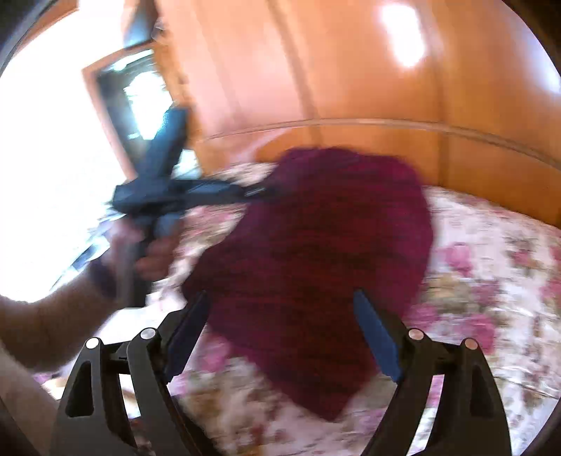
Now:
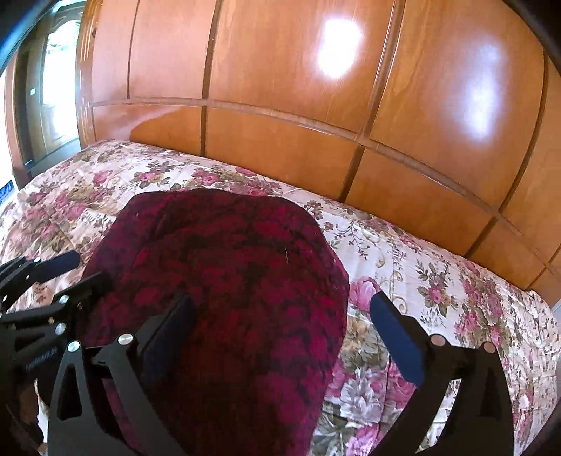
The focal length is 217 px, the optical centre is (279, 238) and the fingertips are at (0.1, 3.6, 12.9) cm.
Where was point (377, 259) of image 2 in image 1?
[468, 228]
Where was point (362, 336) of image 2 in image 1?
[452, 287]
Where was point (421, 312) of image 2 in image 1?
[507, 272]
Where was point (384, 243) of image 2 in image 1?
[476, 215]
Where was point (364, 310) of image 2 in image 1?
[455, 267]
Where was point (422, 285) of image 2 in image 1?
[509, 249]
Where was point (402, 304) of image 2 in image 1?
[492, 264]
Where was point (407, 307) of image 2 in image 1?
[494, 266]
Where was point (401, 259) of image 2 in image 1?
[491, 227]
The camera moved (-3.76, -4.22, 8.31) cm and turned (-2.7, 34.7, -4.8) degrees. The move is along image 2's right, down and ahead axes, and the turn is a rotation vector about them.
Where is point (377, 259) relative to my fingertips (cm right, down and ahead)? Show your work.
In image 1: (468, 228)
Lens distortion: too large to triangulate
Estimated depth ≈ 30.2 cm
Right of the camera ≈ 14.6 cm
Down from the camera ≈ 3.2 cm
From the fingertips = (right, down, depth) − fingertips = (14.6, 3.2, 30.2) − (0.1, 3.6, 12.9) = (14.5, -0.4, 17.3) cm
Would closing now pinch that exact spot? no
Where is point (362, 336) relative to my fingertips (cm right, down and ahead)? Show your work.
In image 1: (452, 287)
Lens distortion: too large to triangulate
Estimated depth ≈ 20.9 cm
Right of the camera ≈ 9.0 cm
Down from the camera ≈ 10.8 cm
From the fingertips = (right, down, depth) − fingertips = (9.0, 10.8, 20.9) − (0.1, 3.6, 12.9) = (8.9, 7.2, 8.0) cm
Would closing now pinch that exact spot? no
